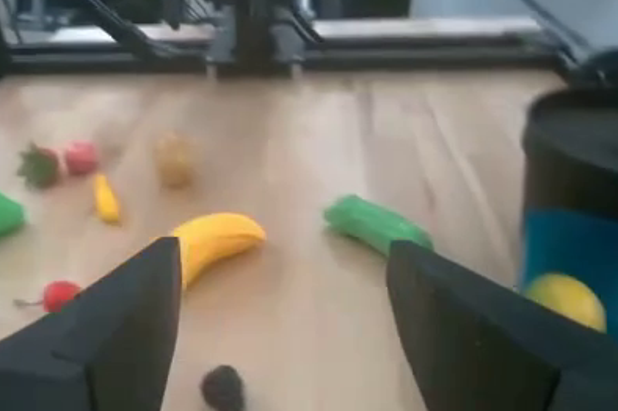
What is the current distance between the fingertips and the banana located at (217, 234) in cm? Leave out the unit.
25.9
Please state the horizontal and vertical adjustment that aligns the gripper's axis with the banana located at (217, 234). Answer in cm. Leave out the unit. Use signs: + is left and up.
2.4, -10.2
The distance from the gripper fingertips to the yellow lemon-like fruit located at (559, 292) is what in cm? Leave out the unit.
24.9
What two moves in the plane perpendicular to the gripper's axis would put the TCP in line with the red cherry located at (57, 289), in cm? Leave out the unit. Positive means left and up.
13.0, -12.5
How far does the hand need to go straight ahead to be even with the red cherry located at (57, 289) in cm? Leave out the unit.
19.9
